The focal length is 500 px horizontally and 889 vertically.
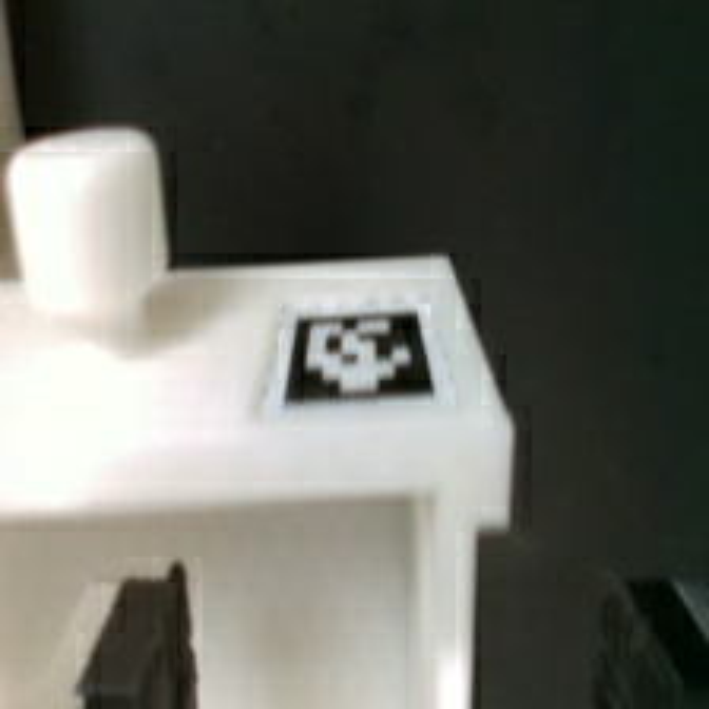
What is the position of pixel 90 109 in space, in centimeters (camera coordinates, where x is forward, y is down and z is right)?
(13.9, -3.7, -7.4)

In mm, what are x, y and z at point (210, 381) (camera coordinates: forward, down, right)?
(69, 3, -20)

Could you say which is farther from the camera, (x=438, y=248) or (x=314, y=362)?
(x=438, y=248)

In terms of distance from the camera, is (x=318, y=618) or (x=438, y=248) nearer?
(x=318, y=618)

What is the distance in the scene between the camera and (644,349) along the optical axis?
156 millimetres

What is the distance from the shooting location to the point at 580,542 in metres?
0.171

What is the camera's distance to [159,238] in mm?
74

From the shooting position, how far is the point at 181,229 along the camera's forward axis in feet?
0.480

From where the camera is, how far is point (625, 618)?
0.261 ft

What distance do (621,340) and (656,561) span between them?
0.167ft

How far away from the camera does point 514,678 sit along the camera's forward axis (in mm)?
183

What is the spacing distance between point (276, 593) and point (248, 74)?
78 millimetres

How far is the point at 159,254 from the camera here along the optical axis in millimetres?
74

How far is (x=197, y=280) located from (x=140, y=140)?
0.084 ft

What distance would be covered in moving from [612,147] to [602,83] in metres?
0.011

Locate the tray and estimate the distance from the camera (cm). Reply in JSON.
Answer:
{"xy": [286, 476], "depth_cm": 6.0}

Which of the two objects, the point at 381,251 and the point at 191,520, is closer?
the point at 191,520

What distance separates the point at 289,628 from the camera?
0.112 metres
